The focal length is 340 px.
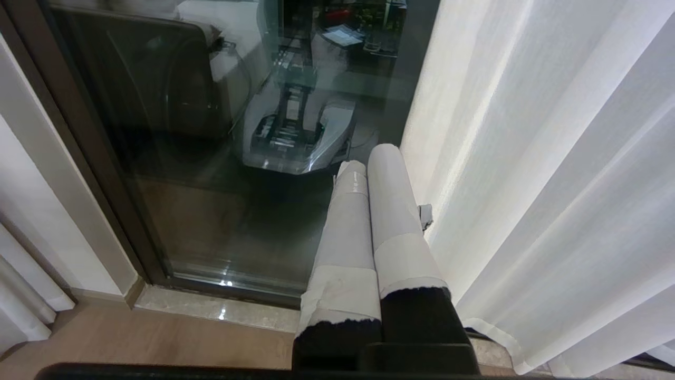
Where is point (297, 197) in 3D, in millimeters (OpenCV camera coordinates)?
(-103, 14, 823)

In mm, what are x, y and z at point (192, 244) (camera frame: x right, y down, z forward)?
(-450, 160, 1028)

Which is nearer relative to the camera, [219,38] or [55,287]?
[219,38]

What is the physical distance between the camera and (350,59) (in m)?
0.574

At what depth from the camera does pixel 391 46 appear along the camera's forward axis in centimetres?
54.7

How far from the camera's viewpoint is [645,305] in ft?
2.284

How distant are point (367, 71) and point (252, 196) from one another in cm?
43.2

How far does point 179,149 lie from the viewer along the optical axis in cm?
77.4

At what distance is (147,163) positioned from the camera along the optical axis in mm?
818

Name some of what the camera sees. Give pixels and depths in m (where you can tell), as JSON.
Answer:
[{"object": "door glass", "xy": [211, 185]}, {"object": "stone threshold", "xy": [211, 309], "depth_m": 1.114}, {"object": "sheer curtain", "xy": [554, 158]}]

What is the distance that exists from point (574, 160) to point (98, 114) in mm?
934

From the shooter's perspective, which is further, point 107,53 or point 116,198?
point 116,198

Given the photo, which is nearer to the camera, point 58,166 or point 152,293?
point 58,166

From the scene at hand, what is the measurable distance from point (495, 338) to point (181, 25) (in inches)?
44.75

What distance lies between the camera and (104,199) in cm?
88.9

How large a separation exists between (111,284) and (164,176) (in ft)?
1.596

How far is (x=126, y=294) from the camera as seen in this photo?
43.29 inches

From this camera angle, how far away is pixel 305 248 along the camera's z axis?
3.146ft
